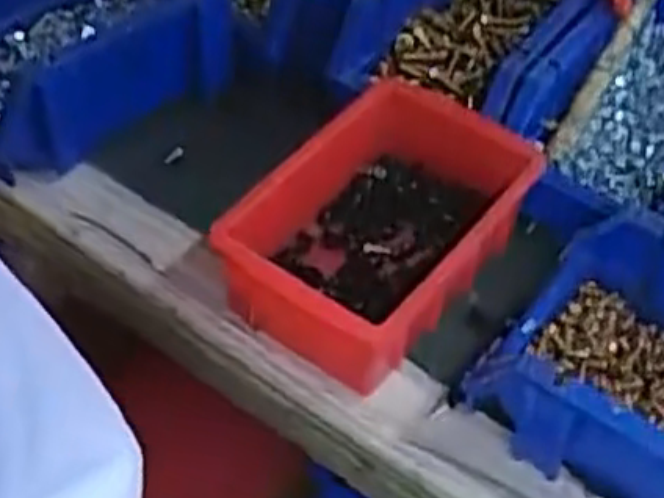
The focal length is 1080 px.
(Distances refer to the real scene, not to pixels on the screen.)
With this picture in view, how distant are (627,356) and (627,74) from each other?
17.8cm

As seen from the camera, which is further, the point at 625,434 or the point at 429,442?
the point at 429,442

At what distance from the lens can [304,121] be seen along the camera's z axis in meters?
0.572

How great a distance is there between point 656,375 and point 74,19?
366 mm

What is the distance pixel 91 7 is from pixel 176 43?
0.170 feet

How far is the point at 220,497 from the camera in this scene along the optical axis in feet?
2.387

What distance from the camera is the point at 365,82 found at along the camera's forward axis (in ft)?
1.886

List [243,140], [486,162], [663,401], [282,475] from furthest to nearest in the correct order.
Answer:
[282,475], [243,140], [486,162], [663,401]

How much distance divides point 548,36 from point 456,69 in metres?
0.069

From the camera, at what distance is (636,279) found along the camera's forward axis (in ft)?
1.538

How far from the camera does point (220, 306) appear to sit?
504 millimetres

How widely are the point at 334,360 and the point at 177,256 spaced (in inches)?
4.38

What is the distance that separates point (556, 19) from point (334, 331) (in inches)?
8.29

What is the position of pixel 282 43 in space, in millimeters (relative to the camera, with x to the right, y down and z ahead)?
(-28, -117, 615)

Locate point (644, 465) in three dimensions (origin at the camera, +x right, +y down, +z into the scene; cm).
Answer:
(12.0, 8.3, 40.9)

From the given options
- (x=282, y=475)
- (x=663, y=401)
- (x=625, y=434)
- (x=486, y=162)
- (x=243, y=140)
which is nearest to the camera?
(x=625, y=434)

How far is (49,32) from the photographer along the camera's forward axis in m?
0.602

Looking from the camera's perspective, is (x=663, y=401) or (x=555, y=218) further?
(x=555, y=218)

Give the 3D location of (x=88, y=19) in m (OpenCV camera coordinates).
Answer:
(-0.139, -0.131, 0.618)

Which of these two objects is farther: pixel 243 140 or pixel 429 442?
pixel 243 140

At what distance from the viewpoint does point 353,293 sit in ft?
1.658

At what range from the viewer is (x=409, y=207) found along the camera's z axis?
0.551 m

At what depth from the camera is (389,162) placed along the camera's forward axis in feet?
1.789
